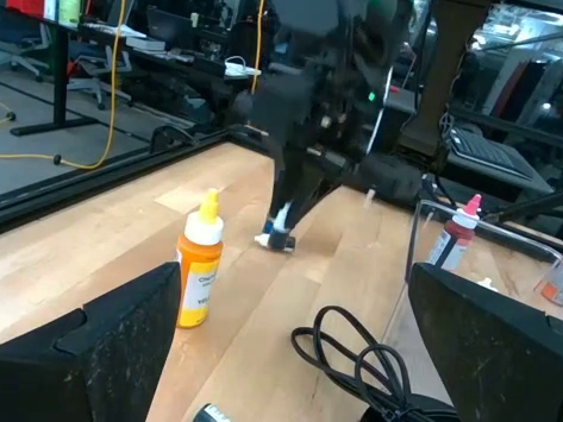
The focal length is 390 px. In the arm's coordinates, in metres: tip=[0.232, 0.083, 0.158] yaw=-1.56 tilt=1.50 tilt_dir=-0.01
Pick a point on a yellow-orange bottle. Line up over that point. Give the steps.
Yellow-orange bottle: at (200, 274)
Where the gripper would land: below the image
Offset right in the image: about -0.019 m
Offset up in the image: about 0.162 m
Image right, in the arm's axes = (cos(yaw), sin(yaw)) = (cos(-1.56), sin(-1.56)) = (0.011, -1.000)
Image up, in the arm's axes = (-sin(yaw), cos(yaw)) = (1.000, 0.011)
Move = offset right * image right + offset up * image up = -0.019 * (0.011, -1.000) + 0.162 * (1.000, 0.011) = (0.162, 0.021) m
Goal = tip + move = (0.232, 0.083) + (0.162, 0.021) = (0.394, 0.104) m
Distance to move = sqrt(0.162^2 + 0.021^2) = 0.163 m
Lined up already (within 0.02 m)? 0.163 >= 0.02, so no
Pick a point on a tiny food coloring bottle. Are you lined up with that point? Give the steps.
Tiny food coloring bottle: at (262, 240)
Where the gripper would land: below the image
Offset right in the image: about 0.049 m
Offset up in the image: about 0.332 m
Image right, in the arm's axes = (cos(yaw), sin(yaw)) = (cos(-1.56), sin(-1.56)) = (0.011, -1.000)
Image up, in the arm's axes = (-sin(yaw), cos(yaw)) = (1.000, 0.011)
Move = offset right * image right + offset up * image up = 0.049 * (0.011, -1.000) + 0.332 * (1.000, 0.011) = (0.333, -0.045) m
Goal = tip + move = (0.232, 0.083) + (0.333, -0.045) = (0.565, 0.038) m
Distance to move = sqrt(0.333^2 + (-0.045)^2) = 0.336 m
Lined up (within 0.02 m)? 0.336 >= 0.02, so no
